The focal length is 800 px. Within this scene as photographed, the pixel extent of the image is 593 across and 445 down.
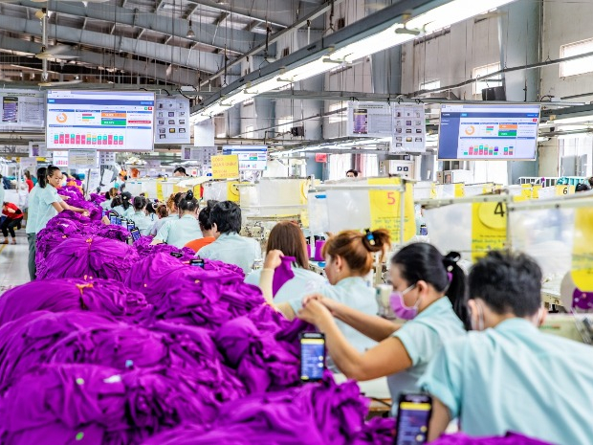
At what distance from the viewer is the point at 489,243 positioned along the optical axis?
141 inches

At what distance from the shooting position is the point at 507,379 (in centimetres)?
203

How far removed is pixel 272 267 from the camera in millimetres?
4288

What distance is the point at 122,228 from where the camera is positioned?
854 centimetres

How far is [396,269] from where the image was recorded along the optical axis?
9.92 ft

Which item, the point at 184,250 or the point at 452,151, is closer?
the point at 184,250

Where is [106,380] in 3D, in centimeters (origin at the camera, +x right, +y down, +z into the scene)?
(-53, 44, 222)

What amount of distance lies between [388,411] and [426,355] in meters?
0.43

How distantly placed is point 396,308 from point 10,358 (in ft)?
4.60

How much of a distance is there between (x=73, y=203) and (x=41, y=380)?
1032cm

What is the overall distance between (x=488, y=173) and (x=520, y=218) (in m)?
18.4

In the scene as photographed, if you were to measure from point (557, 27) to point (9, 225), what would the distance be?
13.7m

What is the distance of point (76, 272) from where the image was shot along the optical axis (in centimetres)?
522

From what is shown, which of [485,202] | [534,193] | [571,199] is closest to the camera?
[571,199]

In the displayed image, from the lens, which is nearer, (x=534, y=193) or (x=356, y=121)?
(x=534, y=193)

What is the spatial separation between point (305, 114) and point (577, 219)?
2512 centimetres

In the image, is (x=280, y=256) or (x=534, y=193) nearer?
(x=280, y=256)

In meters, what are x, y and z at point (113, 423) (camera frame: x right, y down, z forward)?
(-0.50, 0.55, 2.20)

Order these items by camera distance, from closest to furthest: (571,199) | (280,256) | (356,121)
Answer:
(571,199), (280,256), (356,121)

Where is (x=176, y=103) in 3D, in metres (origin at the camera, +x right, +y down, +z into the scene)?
(-1.90, -1.88, 12.69)

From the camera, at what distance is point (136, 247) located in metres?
6.60

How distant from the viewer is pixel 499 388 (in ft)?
6.65

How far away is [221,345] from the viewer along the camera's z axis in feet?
8.46
